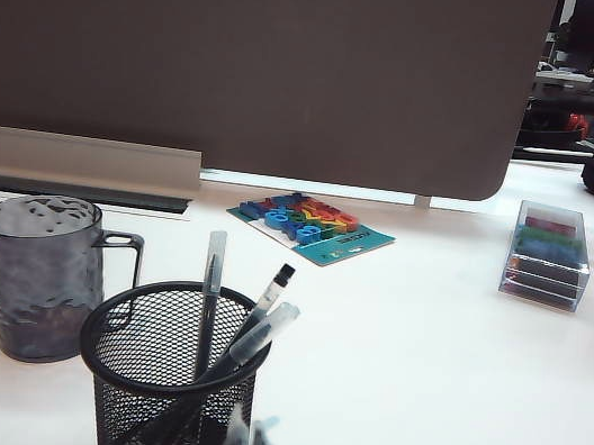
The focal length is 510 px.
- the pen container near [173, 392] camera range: 21 centimetres
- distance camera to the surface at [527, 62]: 66 centimetres
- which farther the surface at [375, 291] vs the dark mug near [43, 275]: The surface at [375, 291]
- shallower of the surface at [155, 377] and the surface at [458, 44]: The surface at [155, 377]
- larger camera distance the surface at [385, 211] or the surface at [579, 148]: The surface at [579, 148]
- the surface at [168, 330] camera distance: 29 centimetres
